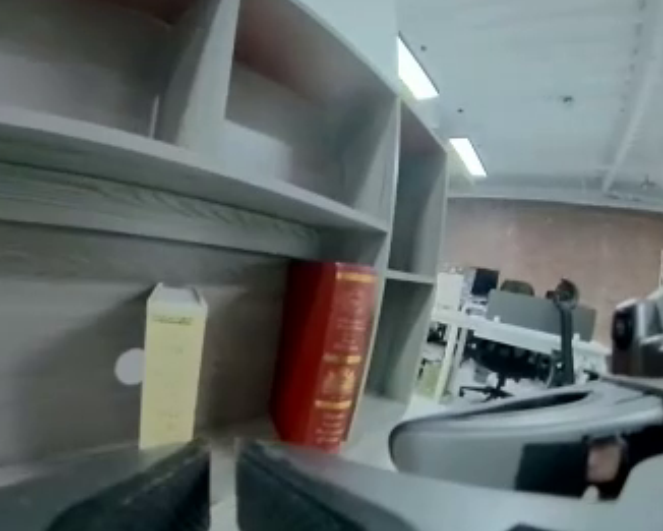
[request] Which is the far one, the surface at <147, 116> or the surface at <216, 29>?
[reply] the surface at <147, 116>
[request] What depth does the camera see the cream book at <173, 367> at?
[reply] 7.9 in
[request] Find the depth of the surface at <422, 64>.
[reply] 82.5 in
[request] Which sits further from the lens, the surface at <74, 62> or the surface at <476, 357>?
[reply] the surface at <476, 357>
